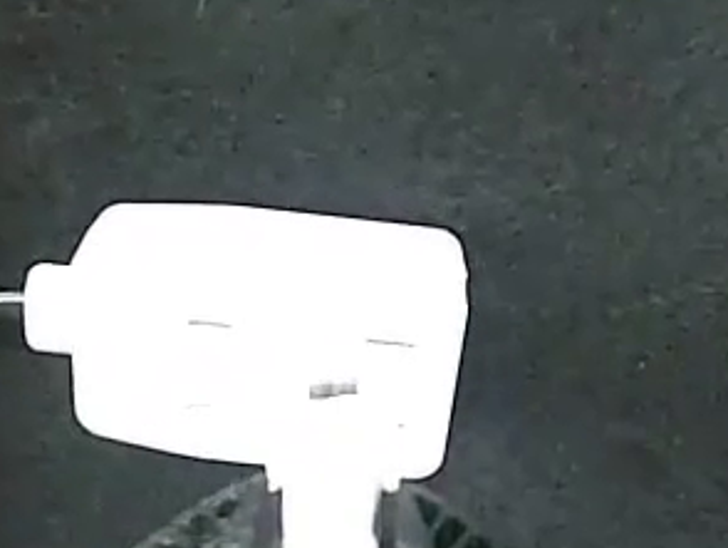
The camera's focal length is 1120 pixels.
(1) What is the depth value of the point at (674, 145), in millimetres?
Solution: 141
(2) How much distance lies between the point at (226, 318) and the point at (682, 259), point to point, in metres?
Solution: 0.060
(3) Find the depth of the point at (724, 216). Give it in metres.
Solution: 0.144
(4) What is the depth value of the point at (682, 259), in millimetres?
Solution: 146
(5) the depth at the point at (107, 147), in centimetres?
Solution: 14.8
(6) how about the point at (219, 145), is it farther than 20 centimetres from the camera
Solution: No.
